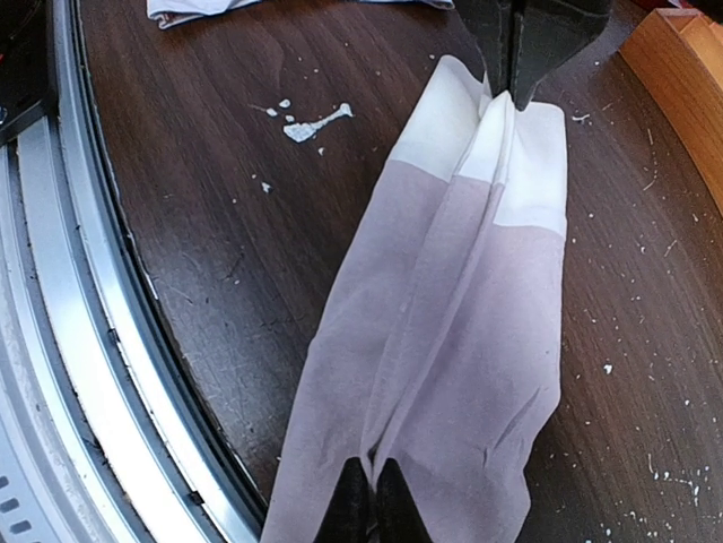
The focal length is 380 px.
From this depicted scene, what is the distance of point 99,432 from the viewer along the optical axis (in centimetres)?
11.8

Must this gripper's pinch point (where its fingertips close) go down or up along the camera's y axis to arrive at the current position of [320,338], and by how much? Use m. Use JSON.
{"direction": "up", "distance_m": 0.030}

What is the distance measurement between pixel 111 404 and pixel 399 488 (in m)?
0.12

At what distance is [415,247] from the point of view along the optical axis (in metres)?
0.15

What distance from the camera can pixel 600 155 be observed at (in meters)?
0.18

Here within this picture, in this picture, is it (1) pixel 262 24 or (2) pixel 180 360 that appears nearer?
(2) pixel 180 360

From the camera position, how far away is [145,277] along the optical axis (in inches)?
5.35

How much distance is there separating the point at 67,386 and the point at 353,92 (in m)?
0.18

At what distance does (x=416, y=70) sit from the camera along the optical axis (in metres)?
0.17

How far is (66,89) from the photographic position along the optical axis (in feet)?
0.48

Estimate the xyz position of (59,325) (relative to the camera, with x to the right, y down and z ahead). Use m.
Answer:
(-0.129, 0.024, 0.124)

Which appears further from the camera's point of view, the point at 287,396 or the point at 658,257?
the point at 658,257

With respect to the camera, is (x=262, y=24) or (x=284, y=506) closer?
(x=284, y=506)

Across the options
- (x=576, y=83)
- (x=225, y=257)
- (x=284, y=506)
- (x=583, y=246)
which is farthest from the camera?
(x=576, y=83)

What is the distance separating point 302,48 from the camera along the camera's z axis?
16.9 centimetres

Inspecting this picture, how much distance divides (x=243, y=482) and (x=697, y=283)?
0.26 metres

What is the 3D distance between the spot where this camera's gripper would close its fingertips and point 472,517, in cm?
6.9

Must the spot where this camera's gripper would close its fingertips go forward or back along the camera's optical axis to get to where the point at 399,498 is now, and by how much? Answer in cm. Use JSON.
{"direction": "back", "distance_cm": 2.2}

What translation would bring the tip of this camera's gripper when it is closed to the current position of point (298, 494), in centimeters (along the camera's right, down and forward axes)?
(-2.5, 2.3, 2.3)

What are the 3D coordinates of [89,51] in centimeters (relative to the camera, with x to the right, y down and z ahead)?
(-15.8, -12.4, 15.5)

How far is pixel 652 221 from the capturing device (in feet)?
0.58

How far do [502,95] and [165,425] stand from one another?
0.18 m

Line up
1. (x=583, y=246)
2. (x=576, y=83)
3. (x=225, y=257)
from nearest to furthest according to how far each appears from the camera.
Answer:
(x=225, y=257), (x=583, y=246), (x=576, y=83)

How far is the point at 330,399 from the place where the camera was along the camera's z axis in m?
0.12

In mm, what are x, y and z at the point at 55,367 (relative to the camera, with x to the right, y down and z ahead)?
(-131, 41, 121)

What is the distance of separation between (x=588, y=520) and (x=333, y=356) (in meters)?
0.15

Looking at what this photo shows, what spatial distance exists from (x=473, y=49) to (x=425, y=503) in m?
0.22
